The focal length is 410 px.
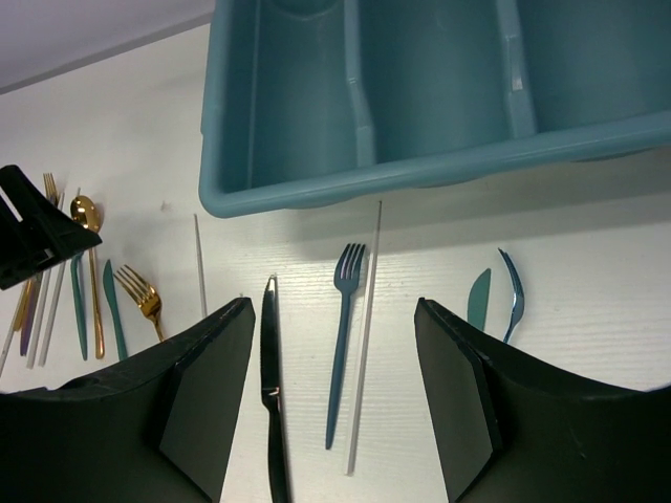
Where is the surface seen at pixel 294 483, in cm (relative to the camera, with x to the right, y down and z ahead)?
(-3.2, 19.5, 34.3)

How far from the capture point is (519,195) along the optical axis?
0.335m

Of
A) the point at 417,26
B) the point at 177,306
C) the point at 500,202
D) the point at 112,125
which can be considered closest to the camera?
the point at 500,202

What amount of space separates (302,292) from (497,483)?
0.316m

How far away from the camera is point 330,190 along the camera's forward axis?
298mm

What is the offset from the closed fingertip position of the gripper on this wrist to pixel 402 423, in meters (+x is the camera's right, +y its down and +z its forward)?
(0.055, 0.116, 0.174)

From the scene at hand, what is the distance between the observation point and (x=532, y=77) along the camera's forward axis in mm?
346

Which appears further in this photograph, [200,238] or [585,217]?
[200,238]

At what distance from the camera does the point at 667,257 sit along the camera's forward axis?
0.937ft

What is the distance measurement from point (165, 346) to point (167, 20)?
61.2 cm

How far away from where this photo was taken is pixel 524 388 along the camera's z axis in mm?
67

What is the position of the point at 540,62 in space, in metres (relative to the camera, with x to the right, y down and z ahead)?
(0.177, -0.159, 0.346)

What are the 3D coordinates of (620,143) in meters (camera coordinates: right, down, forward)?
(0.166, -0.062, 0.235)

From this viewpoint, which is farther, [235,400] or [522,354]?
[235,400]

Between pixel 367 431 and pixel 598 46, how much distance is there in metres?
0.364

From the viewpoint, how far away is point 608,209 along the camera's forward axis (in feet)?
1.009

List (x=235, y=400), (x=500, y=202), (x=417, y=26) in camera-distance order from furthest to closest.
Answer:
(x=417, y=26)
(x=500, y=202)
(x=235, y=400)

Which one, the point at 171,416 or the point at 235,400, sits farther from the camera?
the point at 235,400

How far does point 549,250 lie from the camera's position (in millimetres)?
315

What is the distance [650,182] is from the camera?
0.989ft

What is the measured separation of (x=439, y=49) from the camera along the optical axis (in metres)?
0.384

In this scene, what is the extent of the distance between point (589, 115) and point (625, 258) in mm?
115

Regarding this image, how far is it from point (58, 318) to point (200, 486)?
510 millimetres

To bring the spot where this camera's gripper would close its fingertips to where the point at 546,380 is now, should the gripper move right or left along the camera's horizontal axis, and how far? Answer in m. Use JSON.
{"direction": "right", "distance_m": 0.038}

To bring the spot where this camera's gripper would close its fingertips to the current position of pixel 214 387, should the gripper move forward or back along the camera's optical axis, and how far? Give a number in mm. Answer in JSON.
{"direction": "back", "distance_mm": 43}

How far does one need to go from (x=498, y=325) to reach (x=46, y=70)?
0.772m

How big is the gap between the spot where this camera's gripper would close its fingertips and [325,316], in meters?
0.226
